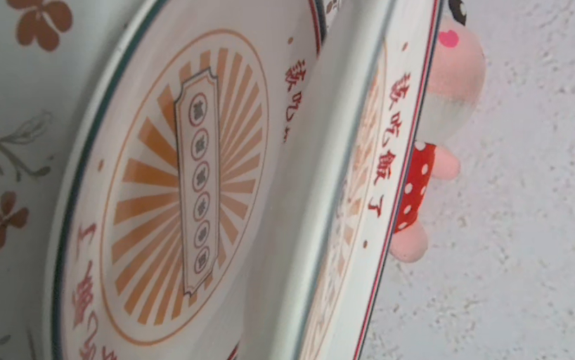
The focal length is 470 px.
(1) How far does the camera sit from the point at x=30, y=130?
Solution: The depth of the point at x=30, y=130 is 10.5 cm.
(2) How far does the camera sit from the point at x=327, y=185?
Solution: The depth of the point at x=327, y=185 is 7.6 cm.
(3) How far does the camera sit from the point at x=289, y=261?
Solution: The depth of the point at x=289, y=261 is 7.4 cm.
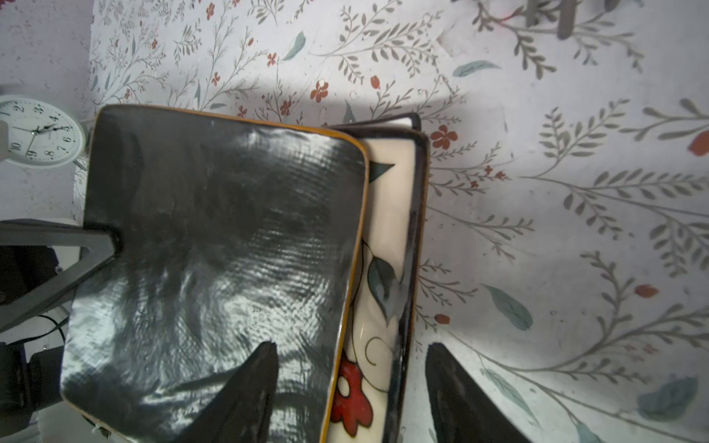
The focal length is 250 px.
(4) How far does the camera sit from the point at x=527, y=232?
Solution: The depth of the point at x=527, y=232 is 12.7 cm.
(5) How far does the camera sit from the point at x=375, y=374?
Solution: The depth of the point at x=375, y=374 is 11.6 cm.
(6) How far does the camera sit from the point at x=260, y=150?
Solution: The depth of the point at x=260, y=150 is 14.4 cm.
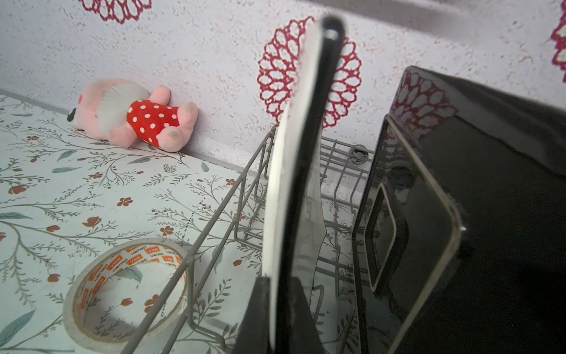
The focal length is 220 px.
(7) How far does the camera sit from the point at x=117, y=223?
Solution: The depth of the point at x=117, y=223 is 26.0 cm.
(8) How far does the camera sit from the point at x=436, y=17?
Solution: The depth of the point at x=436, y=17 is 29.7 cm.
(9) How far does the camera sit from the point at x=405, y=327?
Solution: The depth of the point at x=405, y=327 is 11.1 cm.
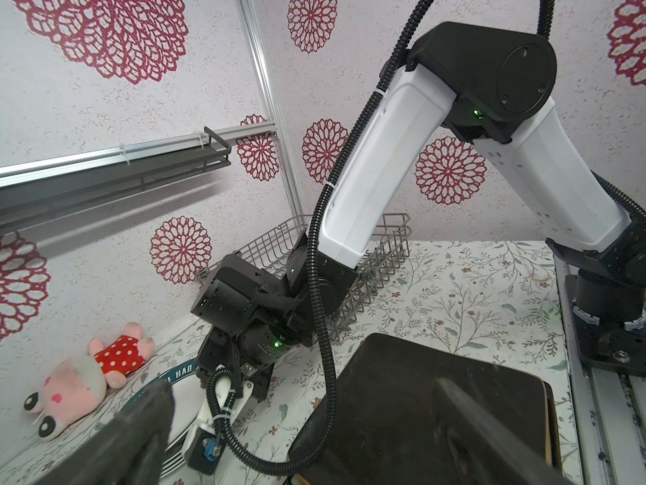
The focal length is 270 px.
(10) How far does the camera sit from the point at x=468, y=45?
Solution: The depth of the point at x=468, y=45 is 23.7 cm.
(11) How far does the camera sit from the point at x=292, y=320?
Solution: The depth of the point at x=292, y=320 is 27.8 cm.
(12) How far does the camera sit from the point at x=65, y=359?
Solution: The depth of the point at x=65, y=359 is 51.6 cm.
